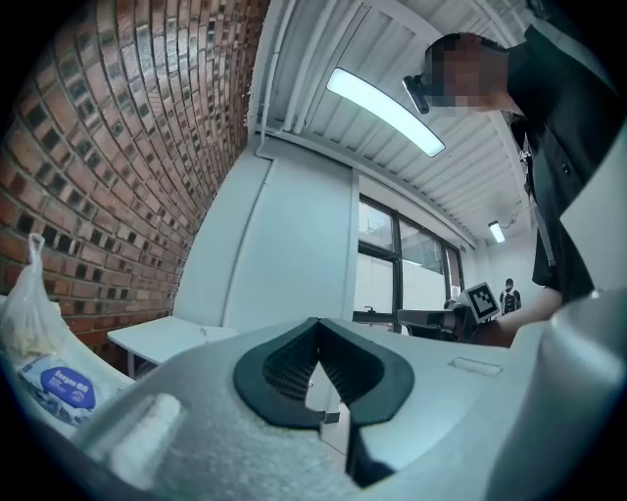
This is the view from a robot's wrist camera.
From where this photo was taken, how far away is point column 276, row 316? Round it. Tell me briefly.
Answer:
Roughly 101cm.
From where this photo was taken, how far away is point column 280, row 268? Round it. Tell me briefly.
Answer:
Roughly 113cm.
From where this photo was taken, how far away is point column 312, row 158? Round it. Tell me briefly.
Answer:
Roughly 161cm.
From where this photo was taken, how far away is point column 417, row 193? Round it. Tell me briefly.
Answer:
Roughly 205cm.
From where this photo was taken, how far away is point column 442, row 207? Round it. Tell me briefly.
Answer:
Roughly 231cm.
